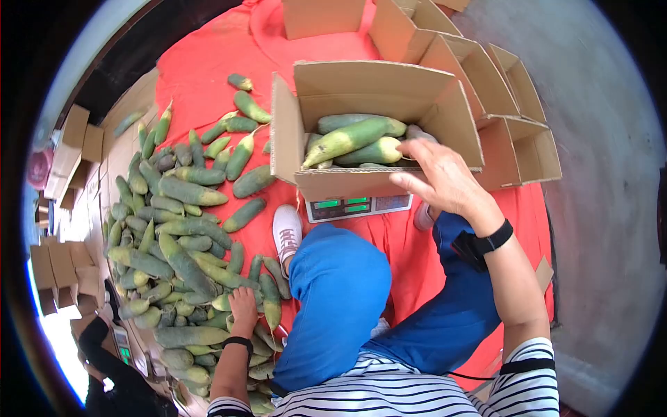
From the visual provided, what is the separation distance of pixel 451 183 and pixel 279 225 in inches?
19.91

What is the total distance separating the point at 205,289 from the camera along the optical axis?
0.48 meters

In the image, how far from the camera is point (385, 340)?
405 mm

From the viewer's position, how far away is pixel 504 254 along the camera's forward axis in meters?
0.22

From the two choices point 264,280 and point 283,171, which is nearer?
point 283,171

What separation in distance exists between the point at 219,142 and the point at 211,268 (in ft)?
1.40

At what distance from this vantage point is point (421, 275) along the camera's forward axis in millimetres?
656

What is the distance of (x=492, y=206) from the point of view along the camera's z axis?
236 mm

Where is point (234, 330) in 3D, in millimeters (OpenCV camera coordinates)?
(-276, 273, 406)

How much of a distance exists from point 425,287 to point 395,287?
0.10m

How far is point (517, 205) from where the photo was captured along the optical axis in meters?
0.72

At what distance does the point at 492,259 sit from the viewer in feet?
0.77

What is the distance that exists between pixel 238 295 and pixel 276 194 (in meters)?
0.33

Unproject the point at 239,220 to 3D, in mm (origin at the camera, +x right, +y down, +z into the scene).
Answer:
(-342, 12, 607)

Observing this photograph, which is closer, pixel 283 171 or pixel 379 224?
pixel 283 171

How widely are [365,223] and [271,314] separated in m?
0.41

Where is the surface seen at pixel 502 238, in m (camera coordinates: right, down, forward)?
(0.199, 0.028, 0.224)

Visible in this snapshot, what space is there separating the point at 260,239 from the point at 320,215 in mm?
219

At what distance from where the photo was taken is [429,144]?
26.8 centimetres

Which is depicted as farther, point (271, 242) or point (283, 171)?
point (271, 242)

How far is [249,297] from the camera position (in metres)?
0.51
